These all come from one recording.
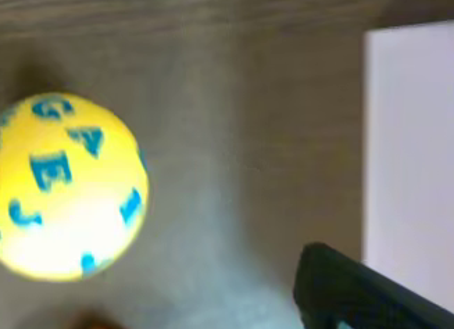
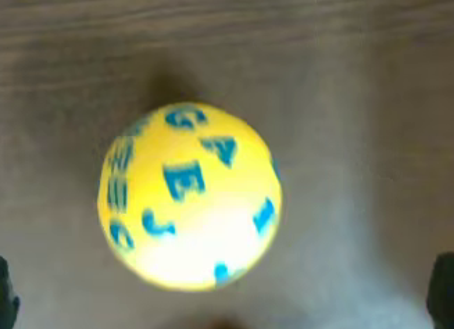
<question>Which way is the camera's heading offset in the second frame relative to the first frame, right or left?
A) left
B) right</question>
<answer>A) left</answer>
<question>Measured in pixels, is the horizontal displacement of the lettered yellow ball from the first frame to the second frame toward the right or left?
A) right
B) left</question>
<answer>A) right</answer>
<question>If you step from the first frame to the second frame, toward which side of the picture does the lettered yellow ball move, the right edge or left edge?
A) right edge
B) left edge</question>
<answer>A) right edge</answer>
